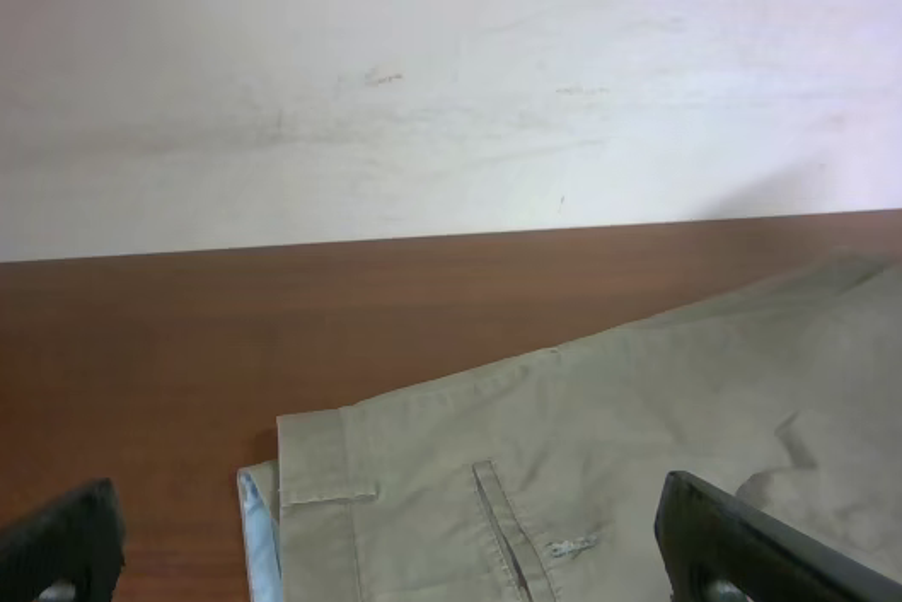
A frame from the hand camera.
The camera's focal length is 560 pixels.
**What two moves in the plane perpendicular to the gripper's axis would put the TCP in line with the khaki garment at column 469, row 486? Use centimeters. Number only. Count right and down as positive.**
(4.3, 16.0)

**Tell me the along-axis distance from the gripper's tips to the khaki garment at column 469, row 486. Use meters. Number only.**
0.170

